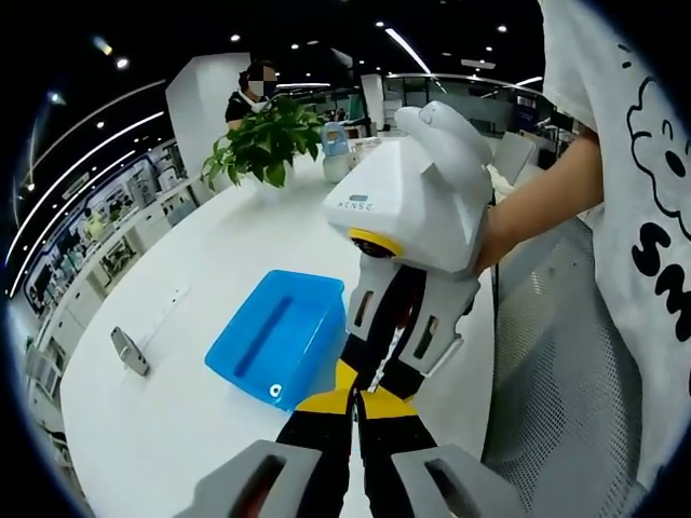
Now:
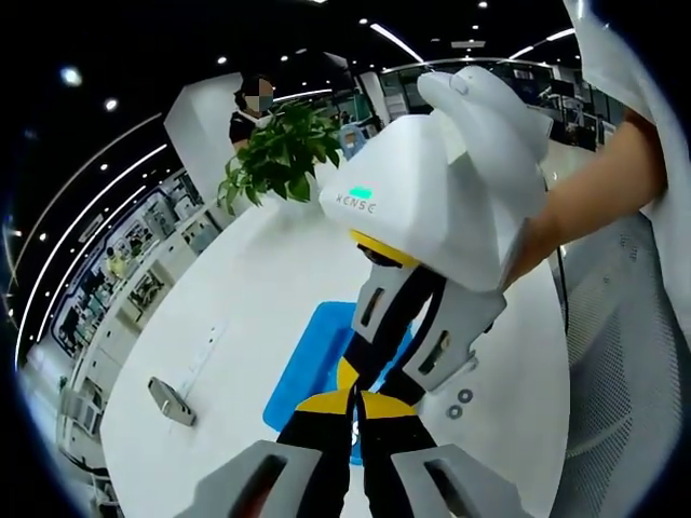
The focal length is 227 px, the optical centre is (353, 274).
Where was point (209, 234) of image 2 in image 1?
[187, 209]
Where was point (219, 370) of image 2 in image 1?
[177, 326]
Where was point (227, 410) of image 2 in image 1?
[178, 361]
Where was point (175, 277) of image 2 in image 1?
[147, 246]
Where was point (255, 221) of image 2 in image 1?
[232, 200]
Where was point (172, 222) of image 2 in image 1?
[153, 192]
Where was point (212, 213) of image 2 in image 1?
[193, 188]
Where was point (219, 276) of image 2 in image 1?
[191, 246]
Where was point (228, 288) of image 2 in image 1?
[197, 256]
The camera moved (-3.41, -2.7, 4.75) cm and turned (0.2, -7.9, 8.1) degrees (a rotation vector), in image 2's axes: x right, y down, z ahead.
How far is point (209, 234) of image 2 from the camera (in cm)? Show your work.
In image 1: (187, 209)
Lens distortion: too large to triangulate
Estimated depth ~ 253.6 cm
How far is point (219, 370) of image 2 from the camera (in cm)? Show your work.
In image 1: (177, 326)
Lens distortion: too large to triangulate
Estimated depth ~ 33.5 cm
